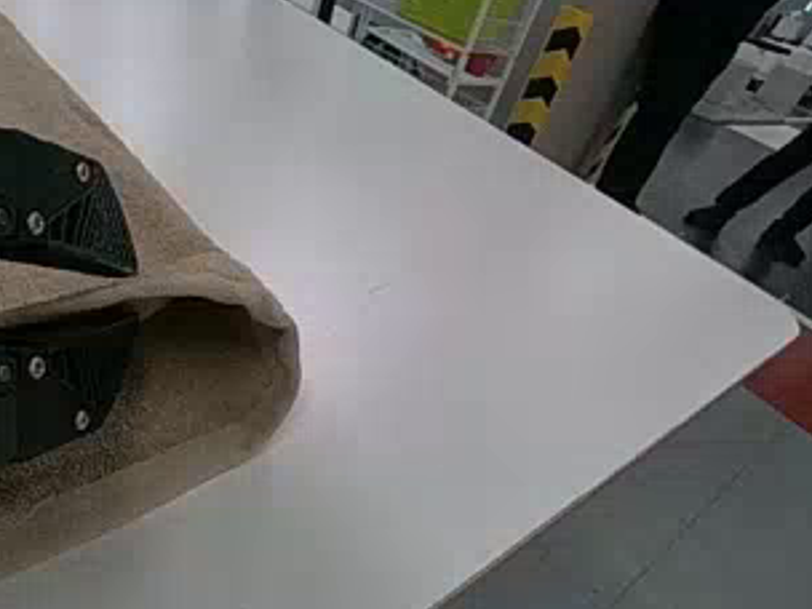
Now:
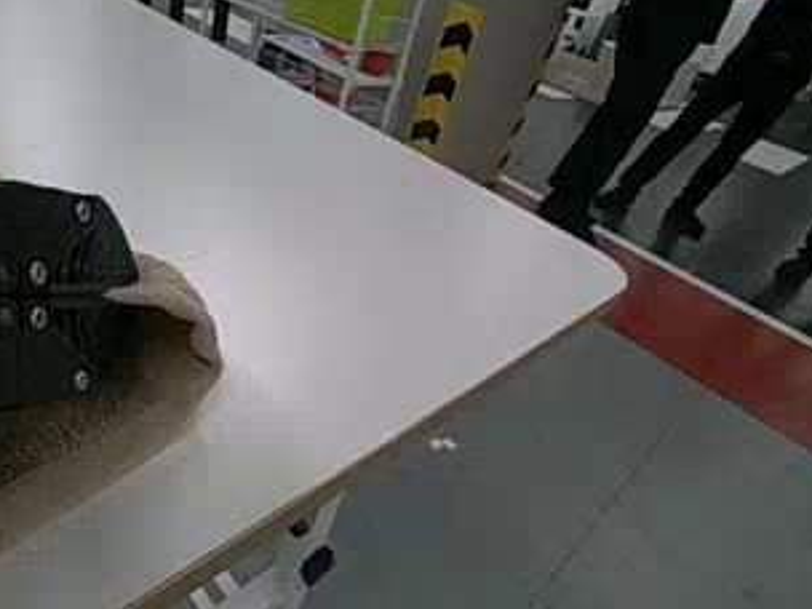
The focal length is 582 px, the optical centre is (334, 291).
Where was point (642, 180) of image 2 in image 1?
[746, 200]
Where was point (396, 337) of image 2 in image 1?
[618, 366]
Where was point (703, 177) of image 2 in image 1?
[811, 202]
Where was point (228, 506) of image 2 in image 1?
[535, 497]
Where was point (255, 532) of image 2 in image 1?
[557, 521]
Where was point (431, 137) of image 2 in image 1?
[524, 140]
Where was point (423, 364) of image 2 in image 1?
[646, 392]
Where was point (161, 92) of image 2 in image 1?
[355, 108]
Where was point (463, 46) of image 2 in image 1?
[569, 51]
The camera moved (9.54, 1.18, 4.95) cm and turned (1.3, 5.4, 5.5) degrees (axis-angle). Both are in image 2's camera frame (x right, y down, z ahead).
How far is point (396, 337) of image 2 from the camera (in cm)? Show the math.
In image 1: (618, 366)
Lens distortion: small
Corrected for the turn = (618, 366) rotated by (-1.3, -5.4, -5.5) degrees = (560, 352)
Shift in x = 560 - 396 = 164 px
Pixels from centre = 560 - 334 = 226 px
Depth = (focal length * move right - pixels from centre * move ahead) / shift = (582 * 9.54 - 226 * 4.95) / 164 = (5552.28 - 1118.7) / 164 = 4433.58 / 164 = 27.0 cm
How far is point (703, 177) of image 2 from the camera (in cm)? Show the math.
In image 1: (811, 202)
Lens distortion: small
Corrected for the turn = (811, 202) rotated by (-1.3, -5.4, -5.5) degrees = (715, 181)
Shift in x = 715 - 703 = 12 px
Pixels from centre = 715 - 334 = 381 px
Depth = (focal length * move right - pixels from centre * move ahead) / shift = (582 * 9.54 - 381 * 4.95) / 12 = (5552.28 - 1885.95) / 12 = 3666.33 / 12 = 305.5 cm
